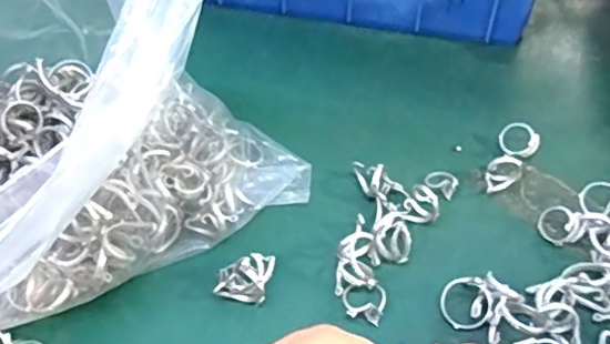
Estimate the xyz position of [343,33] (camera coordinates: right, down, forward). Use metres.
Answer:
(0.031, -0.112, 0.503)

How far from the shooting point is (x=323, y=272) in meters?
0.35

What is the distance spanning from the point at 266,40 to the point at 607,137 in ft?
0.86

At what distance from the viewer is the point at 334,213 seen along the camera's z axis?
37.9 cm

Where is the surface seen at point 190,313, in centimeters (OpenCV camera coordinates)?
(-6.2, 7.7, 33.8)

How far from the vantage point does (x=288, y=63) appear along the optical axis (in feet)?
1.57

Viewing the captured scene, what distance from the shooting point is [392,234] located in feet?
1.17

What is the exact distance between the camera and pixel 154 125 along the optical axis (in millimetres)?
363

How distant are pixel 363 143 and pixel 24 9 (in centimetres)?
21.9

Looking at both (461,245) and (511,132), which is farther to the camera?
(511,132)

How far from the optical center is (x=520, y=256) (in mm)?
356

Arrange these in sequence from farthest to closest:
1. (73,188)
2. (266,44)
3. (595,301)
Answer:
(266,44)
(595,301)
(73,188)

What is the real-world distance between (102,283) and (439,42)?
0.31 metres

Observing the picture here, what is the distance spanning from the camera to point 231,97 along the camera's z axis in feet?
1.48

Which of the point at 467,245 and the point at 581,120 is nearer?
the point at 467,245

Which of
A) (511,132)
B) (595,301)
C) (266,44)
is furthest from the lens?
(266,44)

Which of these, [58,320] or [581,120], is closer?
[58,320]

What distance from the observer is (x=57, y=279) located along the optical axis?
1.046ft

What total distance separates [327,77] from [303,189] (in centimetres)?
11.4

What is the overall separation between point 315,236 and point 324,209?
21 mm

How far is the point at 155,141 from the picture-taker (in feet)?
1.19

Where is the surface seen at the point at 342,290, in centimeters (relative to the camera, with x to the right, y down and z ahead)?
(2.0, 6.5, 34.0)
